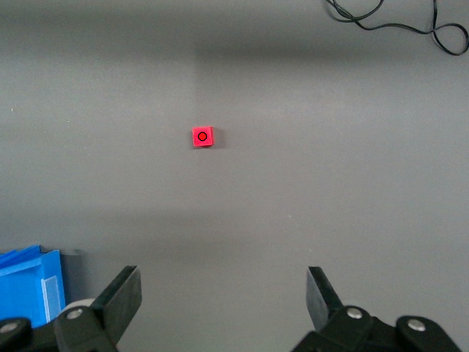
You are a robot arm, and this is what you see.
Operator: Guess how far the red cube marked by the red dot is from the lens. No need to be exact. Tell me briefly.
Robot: 0.57 m, roughly.
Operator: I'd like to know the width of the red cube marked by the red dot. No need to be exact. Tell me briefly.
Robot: It measures about 0.04 m.
